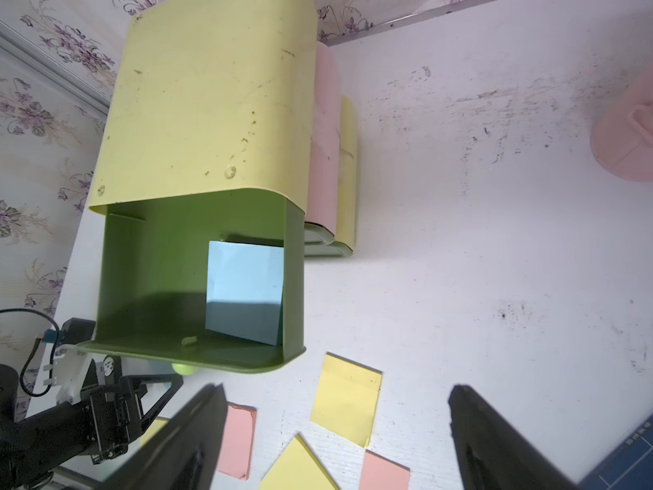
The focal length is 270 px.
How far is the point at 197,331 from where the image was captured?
0.261 meters

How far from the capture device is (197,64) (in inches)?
8.96

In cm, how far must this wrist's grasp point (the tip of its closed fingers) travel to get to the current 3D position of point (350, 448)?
29.2

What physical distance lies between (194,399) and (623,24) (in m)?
0.560

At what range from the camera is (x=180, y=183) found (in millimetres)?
205

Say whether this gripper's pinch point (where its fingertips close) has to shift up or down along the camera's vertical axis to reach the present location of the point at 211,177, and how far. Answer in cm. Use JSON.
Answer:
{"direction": "up", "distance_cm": 9.5}

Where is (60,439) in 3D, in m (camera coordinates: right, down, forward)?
(-0.284, 0.194, 0.298)

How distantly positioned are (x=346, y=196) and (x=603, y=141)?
285 millimetres

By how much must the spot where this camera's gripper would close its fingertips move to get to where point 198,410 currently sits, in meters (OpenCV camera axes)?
(-0.040, -0.004, -0.013)

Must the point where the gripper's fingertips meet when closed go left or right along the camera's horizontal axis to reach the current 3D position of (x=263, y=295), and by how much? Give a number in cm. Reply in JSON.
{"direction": "left", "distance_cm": 5.5}

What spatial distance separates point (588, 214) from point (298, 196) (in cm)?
32.3

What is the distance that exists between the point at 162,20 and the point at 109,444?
17.06 inches

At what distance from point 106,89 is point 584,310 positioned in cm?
98.3

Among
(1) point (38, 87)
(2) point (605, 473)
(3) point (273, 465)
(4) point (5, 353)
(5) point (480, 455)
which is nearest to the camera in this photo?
(5) point (480, 455)

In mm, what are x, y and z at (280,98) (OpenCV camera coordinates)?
(-33, -99, 200)

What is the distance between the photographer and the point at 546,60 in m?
0.353

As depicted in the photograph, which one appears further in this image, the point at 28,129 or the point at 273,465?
the point at 28,129

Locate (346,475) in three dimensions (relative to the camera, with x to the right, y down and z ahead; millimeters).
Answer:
(24, 251, 323)

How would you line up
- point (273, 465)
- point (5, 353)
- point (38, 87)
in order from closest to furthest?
point (273, 465)
point (5, 353)
point (38, 87)

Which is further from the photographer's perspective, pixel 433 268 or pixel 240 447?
pixel 240 447

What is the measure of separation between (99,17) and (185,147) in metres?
0.548

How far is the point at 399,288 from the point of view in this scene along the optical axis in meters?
0.350

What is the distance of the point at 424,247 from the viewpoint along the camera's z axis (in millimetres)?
351

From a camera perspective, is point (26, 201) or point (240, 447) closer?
point (240, 447)

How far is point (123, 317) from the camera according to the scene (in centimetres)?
26.9

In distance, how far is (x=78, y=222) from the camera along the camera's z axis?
2.195 feet

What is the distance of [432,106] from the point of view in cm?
39.2
